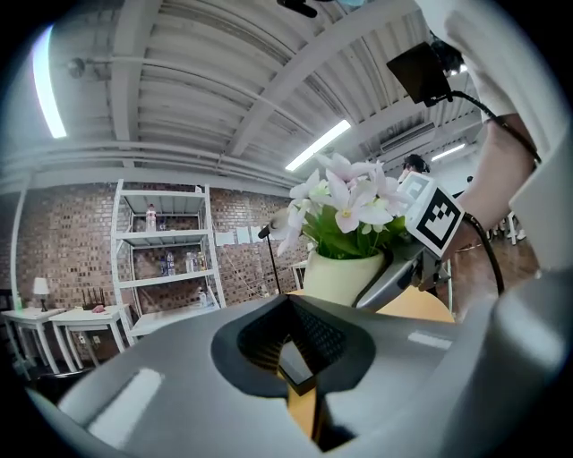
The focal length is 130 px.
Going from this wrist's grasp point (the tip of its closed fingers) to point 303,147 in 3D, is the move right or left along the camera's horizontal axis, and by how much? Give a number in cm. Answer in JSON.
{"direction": "right", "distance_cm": 32.0}

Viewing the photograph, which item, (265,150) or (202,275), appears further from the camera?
(265,150)

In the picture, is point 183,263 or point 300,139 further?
point 300,139

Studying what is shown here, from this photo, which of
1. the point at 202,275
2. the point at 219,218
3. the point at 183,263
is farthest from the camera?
the point at 219,218

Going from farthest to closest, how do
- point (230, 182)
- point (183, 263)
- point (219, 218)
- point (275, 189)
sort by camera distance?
point (275, 189)
point (230, 182)
point (219, 218)
point (183, 263)

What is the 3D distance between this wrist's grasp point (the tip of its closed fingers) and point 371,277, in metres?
0.10

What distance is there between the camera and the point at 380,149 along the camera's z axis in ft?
9.27

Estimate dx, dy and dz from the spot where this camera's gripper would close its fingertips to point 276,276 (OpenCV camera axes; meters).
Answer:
(-0.066, 0.205, 0.606)

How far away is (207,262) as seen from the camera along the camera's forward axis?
5.654 ft

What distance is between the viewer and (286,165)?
2.13 meters

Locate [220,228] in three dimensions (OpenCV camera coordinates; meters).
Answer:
(-1.046, -0.019, 2.015)

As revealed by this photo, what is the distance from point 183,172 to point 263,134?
4.799 ft

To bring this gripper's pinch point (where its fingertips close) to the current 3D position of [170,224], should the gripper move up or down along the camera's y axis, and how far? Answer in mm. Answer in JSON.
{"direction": "up", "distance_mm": 118}

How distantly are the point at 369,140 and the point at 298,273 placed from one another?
133.62 inches

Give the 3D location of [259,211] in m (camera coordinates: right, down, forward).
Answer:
(-0.545, -0.360, 2.621)

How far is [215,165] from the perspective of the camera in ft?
6.12

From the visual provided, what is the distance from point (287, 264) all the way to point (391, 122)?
11.262 feet

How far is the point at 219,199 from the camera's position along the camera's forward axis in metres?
2.12

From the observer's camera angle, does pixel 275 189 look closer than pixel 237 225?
No

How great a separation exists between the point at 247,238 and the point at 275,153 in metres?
1.76

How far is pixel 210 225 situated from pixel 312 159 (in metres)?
2.41

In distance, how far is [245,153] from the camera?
2.32m

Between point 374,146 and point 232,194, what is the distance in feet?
11.40

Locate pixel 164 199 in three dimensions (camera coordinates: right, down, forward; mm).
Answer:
(-1313, -331, 1139)

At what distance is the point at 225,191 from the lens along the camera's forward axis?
7.282 ft

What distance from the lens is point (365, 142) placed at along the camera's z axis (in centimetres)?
253.6

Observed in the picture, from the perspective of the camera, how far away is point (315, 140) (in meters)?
1.67
